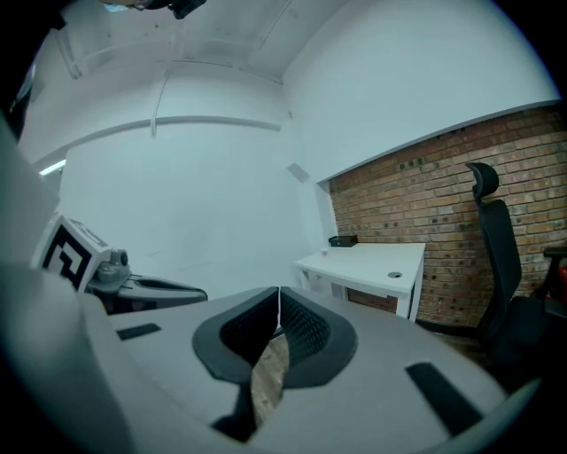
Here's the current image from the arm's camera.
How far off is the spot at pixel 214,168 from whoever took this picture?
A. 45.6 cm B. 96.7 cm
B
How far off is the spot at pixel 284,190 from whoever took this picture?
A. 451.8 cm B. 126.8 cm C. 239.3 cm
B
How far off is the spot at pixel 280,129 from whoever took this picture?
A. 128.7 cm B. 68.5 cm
A
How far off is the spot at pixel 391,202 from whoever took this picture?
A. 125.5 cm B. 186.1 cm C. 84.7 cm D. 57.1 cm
C
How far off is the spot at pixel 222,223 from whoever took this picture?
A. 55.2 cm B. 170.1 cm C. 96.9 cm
C
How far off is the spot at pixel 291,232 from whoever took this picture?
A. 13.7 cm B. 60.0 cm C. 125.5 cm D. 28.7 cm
C
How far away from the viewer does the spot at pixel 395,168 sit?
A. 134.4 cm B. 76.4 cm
B
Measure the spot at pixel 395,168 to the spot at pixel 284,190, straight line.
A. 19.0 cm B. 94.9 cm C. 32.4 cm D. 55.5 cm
B
